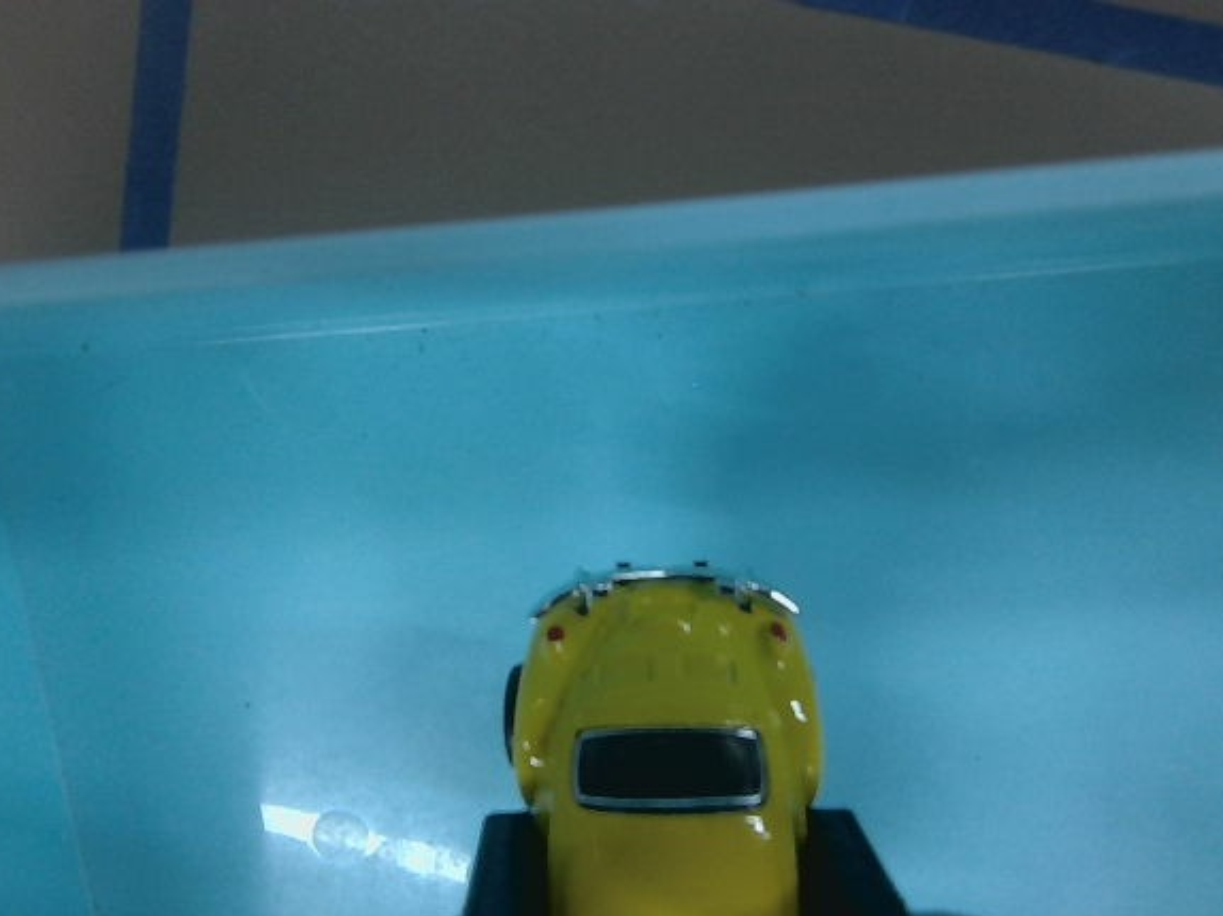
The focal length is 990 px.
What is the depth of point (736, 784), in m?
0.14
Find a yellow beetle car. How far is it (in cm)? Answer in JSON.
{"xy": [663, 831], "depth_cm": 13.8}
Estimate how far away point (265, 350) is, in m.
0.20
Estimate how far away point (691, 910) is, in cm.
13.4
